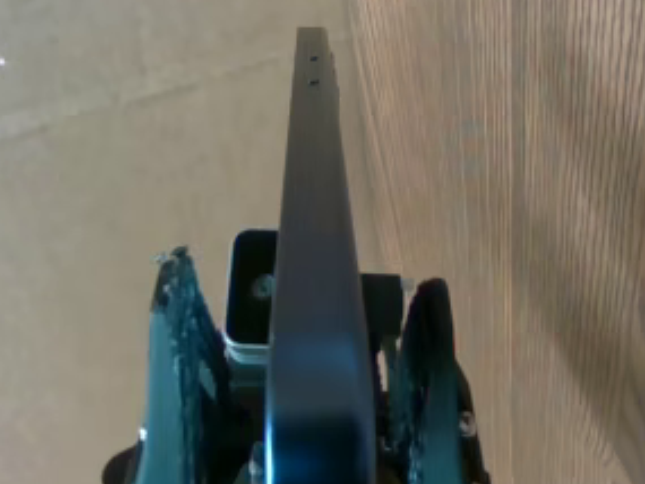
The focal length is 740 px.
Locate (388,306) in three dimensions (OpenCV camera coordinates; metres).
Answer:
(0.021, 0.020, 0.234)

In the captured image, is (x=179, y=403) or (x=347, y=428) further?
(x=179, y=403)

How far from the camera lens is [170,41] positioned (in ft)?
1.48

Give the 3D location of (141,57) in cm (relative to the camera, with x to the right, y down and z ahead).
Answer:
(-11.0, -11.2, 44.7)

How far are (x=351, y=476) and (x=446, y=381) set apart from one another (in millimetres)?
83

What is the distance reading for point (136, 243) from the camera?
0.51 metres

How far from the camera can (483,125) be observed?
416 mm

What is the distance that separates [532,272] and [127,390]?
0.31m

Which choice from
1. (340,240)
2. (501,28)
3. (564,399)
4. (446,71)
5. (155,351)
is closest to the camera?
(340,240)

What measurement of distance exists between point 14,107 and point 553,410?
14.90 inches

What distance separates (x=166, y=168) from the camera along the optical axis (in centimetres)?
48.9

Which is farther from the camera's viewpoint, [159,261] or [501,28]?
[159,261]

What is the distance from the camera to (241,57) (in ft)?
1.57

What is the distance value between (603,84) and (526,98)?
0.174 ft

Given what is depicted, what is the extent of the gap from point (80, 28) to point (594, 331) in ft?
1.10

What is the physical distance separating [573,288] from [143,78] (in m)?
0.28

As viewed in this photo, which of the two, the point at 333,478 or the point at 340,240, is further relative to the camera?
the point at 340,240

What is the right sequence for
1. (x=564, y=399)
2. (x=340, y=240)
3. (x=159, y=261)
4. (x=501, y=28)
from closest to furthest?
(x=340, y=240) → (x=501, y=28) → (x=564, y=399) → (x=159, y=261)

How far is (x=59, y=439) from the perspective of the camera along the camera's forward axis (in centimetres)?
54.5

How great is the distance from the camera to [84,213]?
1.562ft

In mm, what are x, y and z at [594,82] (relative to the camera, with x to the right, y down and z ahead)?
(123, -72, 327)

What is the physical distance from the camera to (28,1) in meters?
0.40

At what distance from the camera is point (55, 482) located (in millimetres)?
559
